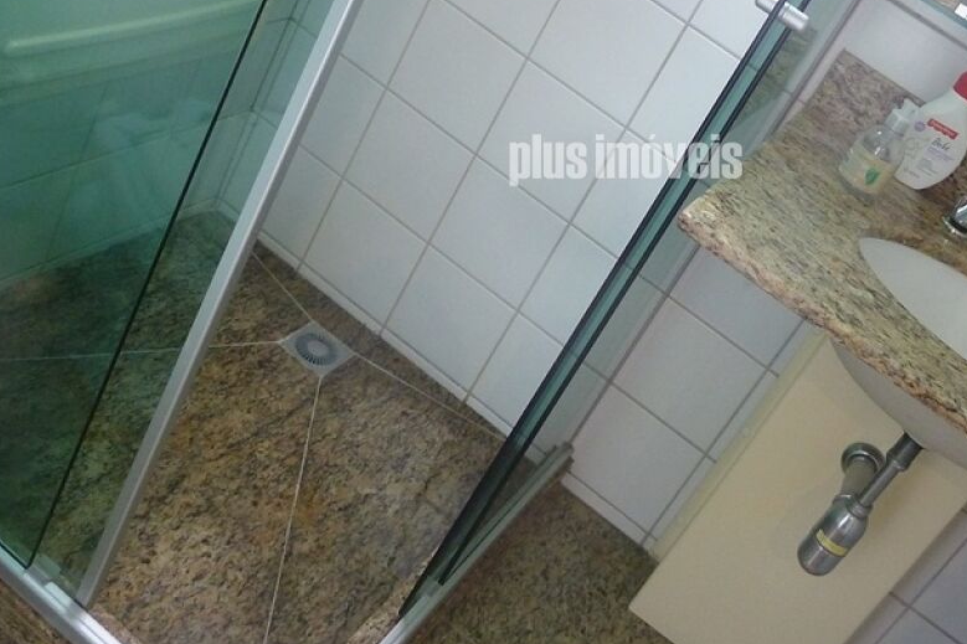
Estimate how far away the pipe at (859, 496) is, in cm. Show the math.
Endpoints: (903, 434), (806, 573)
Physical span ≈ 22.7 cm
Span in pixels = √((903 - 806)² + (573 - 434)²) = 169 px
Focal length ≈ 1150 px
Depth = focal length · physical span / span in pixels = 1150 · 22.7 / 169 = 154.5 cm
